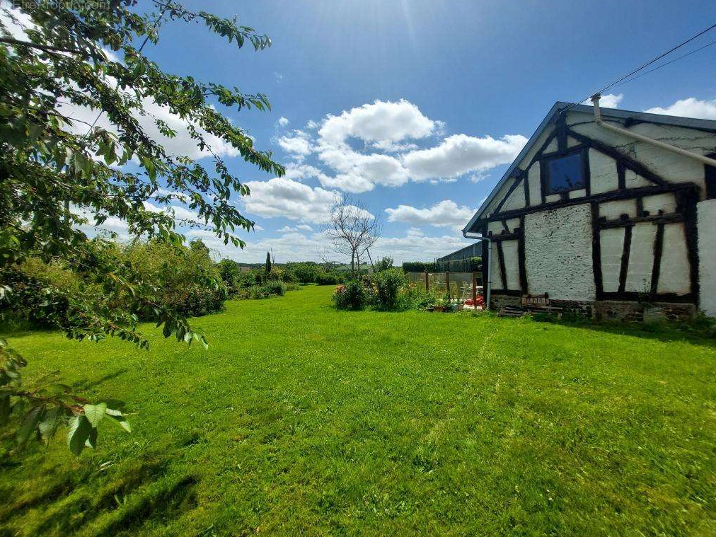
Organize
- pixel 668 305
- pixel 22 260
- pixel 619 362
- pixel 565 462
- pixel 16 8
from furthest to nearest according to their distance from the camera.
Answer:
1. pixel 668 305
2. pixel 619 362
3. pixel 565 462
4. pixel 22 260
5. pixel 16 8

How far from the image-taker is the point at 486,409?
358 cm

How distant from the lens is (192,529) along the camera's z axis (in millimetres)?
2204

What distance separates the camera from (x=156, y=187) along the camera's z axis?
227cm

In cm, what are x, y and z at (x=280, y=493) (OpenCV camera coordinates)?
(-68, 199, 251)

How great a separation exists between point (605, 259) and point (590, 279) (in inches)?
27.0

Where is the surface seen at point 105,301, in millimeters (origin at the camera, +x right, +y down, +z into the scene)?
(-2821, 360, 3166)

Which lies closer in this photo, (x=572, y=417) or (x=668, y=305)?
(x=572, y=417)

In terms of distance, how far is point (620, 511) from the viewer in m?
2.13

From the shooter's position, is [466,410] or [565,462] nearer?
[565,462]

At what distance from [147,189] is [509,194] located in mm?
10992

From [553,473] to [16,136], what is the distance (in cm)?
411

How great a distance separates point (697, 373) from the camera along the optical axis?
4.11 m

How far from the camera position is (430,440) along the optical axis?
307cm

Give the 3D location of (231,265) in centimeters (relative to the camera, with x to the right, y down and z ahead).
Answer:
(-893, -23, 1980)

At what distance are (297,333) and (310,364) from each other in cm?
277

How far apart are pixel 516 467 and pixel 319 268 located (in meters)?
38.6

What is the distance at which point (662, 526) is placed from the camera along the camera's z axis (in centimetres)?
199

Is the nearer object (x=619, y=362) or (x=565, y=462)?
(x=565, y=462)

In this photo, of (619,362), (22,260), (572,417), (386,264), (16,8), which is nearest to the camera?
(16,8)

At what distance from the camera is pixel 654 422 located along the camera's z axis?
10.0ft

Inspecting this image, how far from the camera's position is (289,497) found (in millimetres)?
2466

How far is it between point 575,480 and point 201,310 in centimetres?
1487
